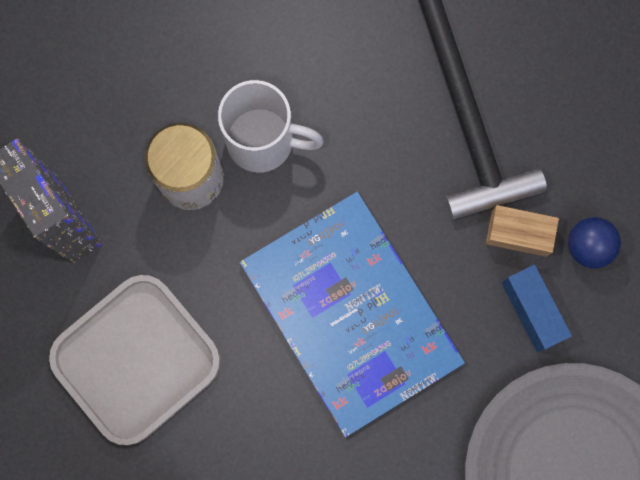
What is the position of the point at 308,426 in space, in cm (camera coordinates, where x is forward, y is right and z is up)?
(123.9, -1.3, -20.4)

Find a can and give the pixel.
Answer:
(184, 166)

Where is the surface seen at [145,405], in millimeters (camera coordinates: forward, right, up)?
(1239, -191, -181)

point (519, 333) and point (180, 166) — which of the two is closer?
point (180, 166)

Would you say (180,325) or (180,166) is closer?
(180,166)

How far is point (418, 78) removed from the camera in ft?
4.273

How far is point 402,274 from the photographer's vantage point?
4.098 ft

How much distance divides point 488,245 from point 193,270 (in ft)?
1.091

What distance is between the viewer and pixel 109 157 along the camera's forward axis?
1287mm

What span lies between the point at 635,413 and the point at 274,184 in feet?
1.545

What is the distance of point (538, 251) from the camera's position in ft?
4.095

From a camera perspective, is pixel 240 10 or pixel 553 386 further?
pixel 240 10

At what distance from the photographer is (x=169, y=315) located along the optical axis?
1.255 meters

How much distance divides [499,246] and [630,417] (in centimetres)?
23.4

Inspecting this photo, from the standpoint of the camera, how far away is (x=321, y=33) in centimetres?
131.1

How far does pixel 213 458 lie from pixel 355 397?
16.9 cm

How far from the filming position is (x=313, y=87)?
1300 mm

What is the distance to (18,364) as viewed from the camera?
1249 millimetres

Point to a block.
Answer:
(522, 231)
